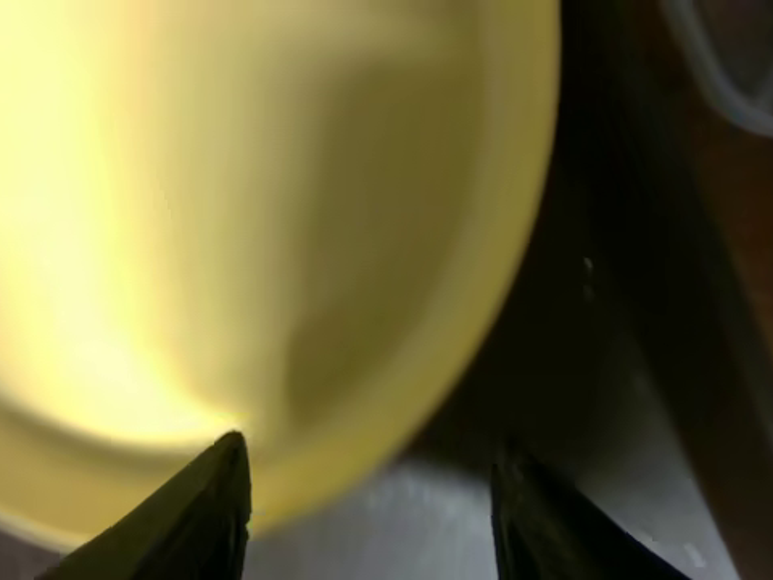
(1) Project the fingertip-to-yellow plate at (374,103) vector onto the approach axis: how long is it? Don't use digits.
Solution: forty-one millimetres
(2) how far should the hand go to the side and up or down to be in front of the yellow plate
Don't use digits.
Solution: two millimetres right, sixty-one millimetres up
